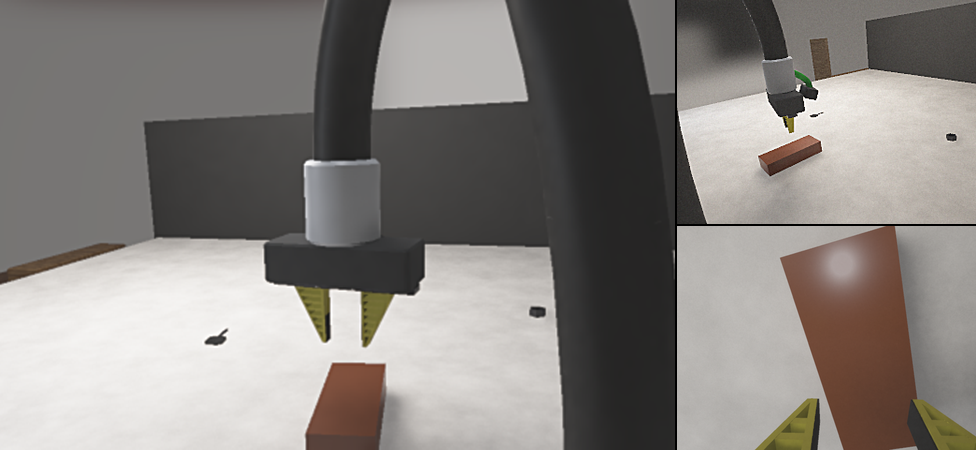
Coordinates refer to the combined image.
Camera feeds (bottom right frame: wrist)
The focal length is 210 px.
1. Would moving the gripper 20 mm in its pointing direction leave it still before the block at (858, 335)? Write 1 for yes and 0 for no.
1
